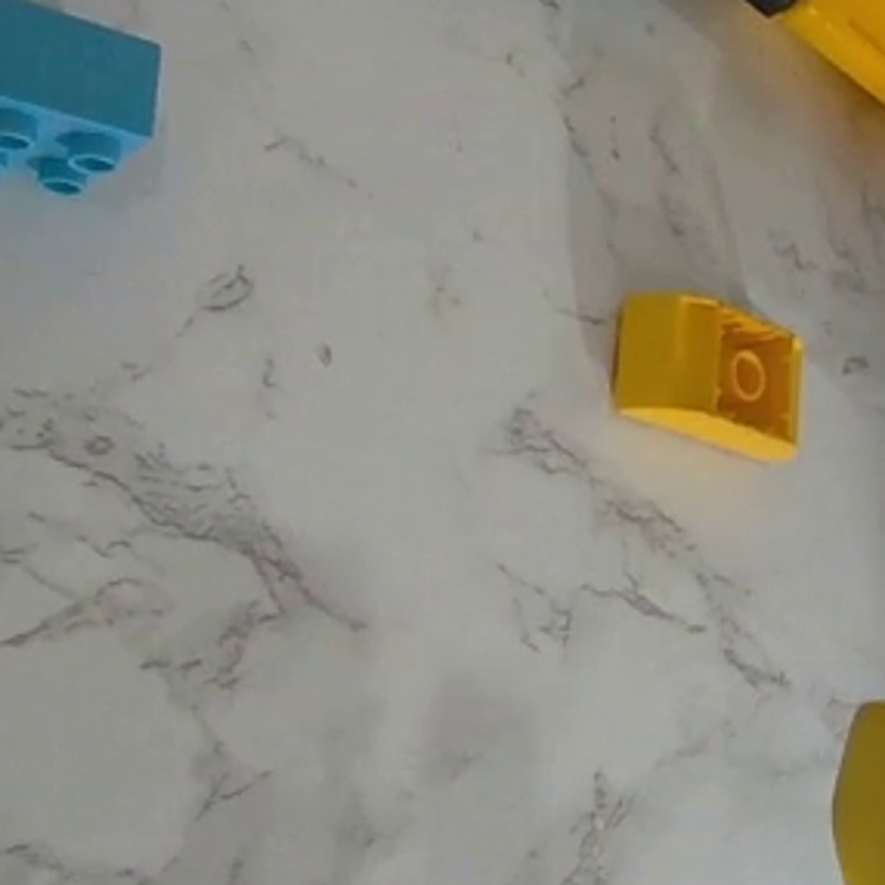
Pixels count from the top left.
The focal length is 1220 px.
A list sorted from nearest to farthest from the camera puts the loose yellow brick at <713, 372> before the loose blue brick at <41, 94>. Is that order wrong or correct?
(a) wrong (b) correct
a
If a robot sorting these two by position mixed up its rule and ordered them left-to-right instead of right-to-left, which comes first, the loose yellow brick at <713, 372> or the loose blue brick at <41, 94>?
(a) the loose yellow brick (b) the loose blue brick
b
